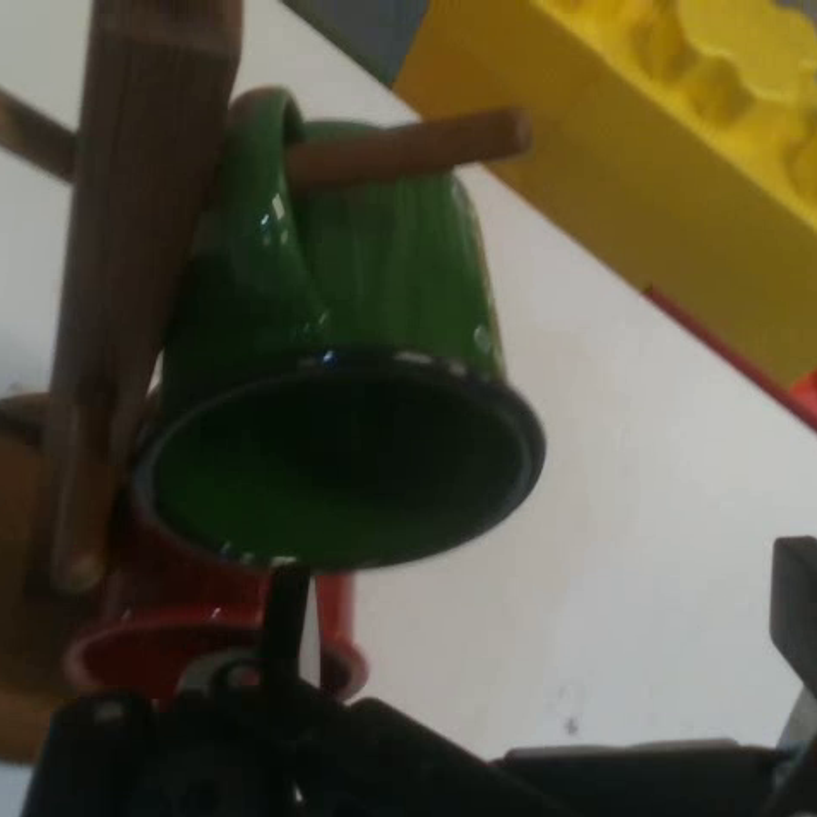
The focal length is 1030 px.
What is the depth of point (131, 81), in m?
0.17
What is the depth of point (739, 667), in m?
0.49
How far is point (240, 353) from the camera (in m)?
0.20
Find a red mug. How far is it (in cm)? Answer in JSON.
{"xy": [177, 607], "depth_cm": 29.5}
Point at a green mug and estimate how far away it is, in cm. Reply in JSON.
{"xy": [345, 429], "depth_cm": 27.4}
